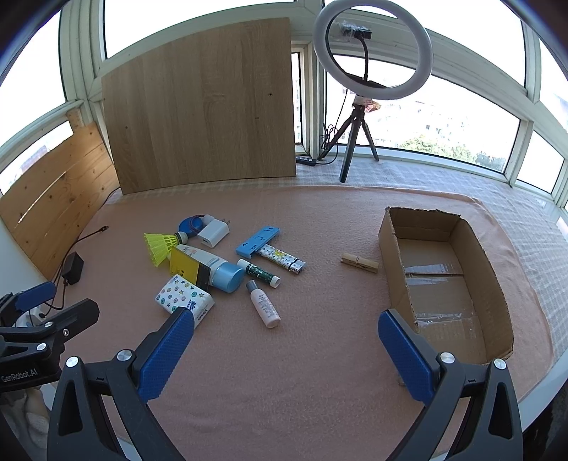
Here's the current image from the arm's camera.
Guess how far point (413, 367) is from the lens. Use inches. 2.6
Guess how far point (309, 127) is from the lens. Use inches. 20.8
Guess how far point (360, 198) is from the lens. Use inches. 17.4
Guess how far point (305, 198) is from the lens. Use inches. 17.6
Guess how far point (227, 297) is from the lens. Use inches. 11.8
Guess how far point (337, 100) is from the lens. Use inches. 19.5
